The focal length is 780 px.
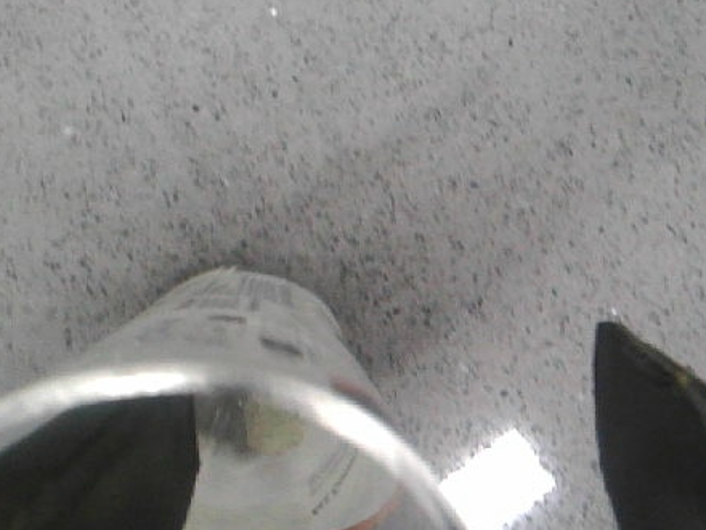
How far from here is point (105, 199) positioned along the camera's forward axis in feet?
1.008

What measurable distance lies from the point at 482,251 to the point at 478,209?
0.017 m

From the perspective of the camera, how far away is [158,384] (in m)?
0.101

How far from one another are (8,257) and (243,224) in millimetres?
86

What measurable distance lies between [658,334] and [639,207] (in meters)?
0.052

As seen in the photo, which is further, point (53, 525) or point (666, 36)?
point (666, 36)

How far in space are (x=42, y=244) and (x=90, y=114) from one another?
5.4 cm

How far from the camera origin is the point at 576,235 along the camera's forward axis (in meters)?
0.315

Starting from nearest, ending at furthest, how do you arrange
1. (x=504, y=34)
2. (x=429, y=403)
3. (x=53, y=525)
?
(x=53, y=525)
(x=429, y=403)
(x=504, y=34)

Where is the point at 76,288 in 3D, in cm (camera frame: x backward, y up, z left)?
(-30.1, -0.8, 10.3)

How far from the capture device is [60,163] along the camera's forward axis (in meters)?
0.308

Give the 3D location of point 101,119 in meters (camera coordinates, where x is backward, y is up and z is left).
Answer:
(-0.312, 0.057, 0.098)

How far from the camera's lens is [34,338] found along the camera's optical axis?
0.977 feet

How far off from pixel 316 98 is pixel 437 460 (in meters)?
0.149

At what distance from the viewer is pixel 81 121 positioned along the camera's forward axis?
0.311 metres

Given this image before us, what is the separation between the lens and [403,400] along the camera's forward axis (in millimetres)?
302

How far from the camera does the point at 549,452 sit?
0.301 metres

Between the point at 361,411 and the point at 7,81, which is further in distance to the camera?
the point at 7,81

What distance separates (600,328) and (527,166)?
213mm

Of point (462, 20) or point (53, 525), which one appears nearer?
point (53, 525)

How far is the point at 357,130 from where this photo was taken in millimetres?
317

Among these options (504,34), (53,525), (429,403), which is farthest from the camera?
(504,34)

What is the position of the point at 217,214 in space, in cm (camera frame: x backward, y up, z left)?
(-30.9, 2.0, 5.3)
